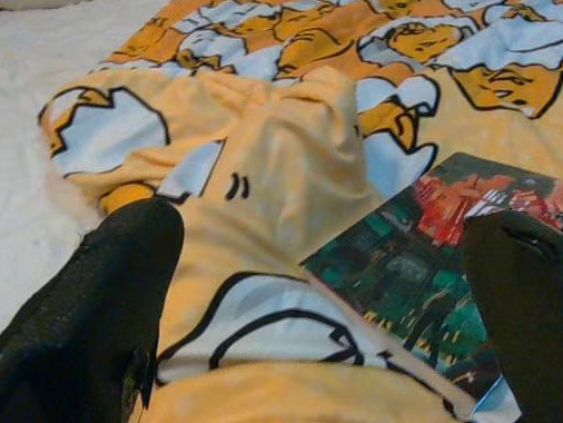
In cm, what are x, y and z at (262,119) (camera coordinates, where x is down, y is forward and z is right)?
(-6.8, 34.0, -1.5)

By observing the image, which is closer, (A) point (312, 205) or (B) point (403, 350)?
(B) point (403, 350)

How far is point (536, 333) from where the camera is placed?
76 mm

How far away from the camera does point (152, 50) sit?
30.25 inches

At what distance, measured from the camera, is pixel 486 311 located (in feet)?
0.305

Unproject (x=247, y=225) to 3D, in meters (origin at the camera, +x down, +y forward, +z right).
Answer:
(0.009, 0.304, -0.023)

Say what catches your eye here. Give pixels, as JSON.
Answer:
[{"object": "book", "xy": [454, 246]}]

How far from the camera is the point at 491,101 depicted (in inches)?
17.89

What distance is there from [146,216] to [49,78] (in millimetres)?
833

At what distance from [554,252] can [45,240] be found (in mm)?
444

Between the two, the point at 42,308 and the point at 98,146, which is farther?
the point at 98,146

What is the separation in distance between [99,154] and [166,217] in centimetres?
38.8

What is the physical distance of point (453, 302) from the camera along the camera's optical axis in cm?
27.9

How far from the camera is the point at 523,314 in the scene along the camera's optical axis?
7.9cm

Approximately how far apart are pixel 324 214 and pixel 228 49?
0.458m

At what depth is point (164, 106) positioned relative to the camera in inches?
18.94

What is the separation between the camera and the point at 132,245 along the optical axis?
0.257 feet

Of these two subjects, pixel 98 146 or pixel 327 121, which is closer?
pixel 327 121
